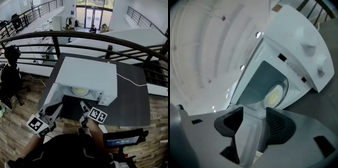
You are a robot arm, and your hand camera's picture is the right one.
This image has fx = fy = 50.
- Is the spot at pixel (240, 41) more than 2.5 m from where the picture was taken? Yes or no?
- yes
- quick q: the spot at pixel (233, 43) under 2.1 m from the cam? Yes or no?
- no
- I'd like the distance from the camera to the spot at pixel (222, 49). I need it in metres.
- 2.67 m
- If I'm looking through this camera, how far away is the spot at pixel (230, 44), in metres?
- 2.99 m
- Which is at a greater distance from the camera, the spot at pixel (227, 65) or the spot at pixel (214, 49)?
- the spot at pixel (227, 65)
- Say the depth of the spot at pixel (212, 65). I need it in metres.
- 2.79 m
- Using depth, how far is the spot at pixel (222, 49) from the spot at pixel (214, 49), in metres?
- 0.61 m
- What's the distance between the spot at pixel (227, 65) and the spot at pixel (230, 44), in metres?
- 1.80 m
